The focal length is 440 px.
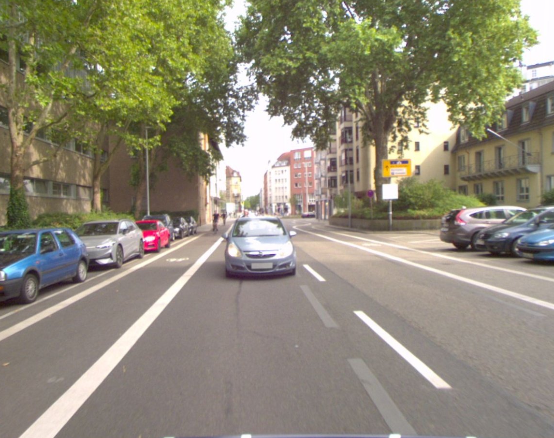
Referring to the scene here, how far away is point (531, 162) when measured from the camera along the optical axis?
1512 inches

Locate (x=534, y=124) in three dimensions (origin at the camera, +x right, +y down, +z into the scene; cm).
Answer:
(2062, -758, 3708)

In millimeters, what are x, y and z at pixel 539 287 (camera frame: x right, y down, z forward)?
(5406, 1428, 9566)

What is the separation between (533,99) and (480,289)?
1429 inches

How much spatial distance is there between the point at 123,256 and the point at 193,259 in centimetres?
310

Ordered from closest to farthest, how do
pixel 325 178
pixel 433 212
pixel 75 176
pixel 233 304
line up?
pixel 233 304, pixel 433 212, pixel 75 176, pixel 325 178

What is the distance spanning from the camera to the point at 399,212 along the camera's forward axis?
3167 cm

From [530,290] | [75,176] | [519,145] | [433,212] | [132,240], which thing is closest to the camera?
[530,290]

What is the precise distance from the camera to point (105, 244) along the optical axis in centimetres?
1272

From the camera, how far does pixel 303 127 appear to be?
47517 mm

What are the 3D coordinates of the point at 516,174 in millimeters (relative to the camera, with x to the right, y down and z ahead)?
(20435, -3828, 39589)

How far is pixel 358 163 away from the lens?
171ft

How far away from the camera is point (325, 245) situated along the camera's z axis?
812 inches

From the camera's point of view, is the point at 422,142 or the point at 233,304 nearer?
the point at 233,304

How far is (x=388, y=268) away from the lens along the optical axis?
12599mm

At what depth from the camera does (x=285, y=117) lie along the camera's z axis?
42.1 meters

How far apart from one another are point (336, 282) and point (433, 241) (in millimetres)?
13979

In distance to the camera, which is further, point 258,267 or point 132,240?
point 132,240

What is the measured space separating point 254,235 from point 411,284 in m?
4.59

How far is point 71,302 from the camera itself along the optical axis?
8639mm

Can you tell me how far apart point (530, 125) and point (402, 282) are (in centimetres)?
3402

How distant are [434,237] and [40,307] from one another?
855 inches
